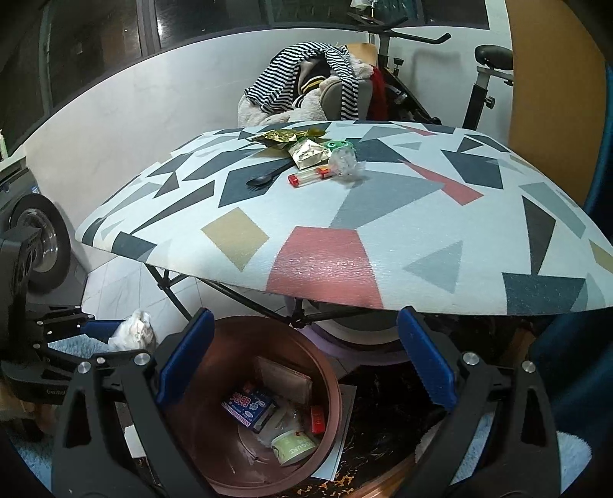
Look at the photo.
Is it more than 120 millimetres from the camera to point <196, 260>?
Yes.
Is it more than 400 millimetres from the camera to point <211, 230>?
No.
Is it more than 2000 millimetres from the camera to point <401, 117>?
No.
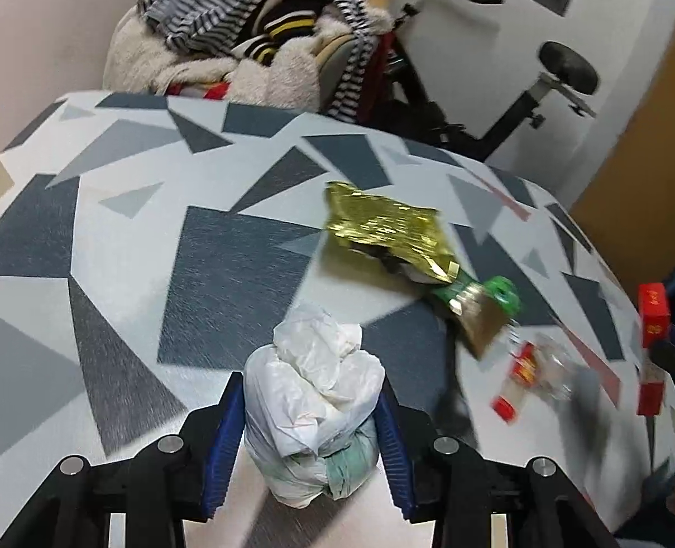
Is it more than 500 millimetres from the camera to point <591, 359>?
No.
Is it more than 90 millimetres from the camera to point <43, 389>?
Yes.
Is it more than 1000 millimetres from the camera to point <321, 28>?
No.
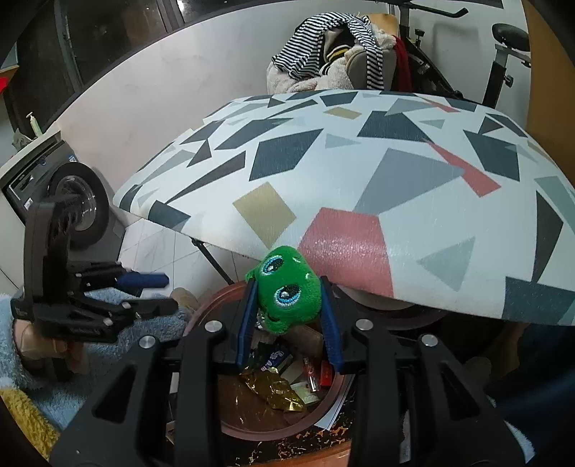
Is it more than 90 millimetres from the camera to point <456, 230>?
Yes.
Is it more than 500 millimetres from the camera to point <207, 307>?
No.
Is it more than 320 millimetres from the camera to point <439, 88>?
Yes.
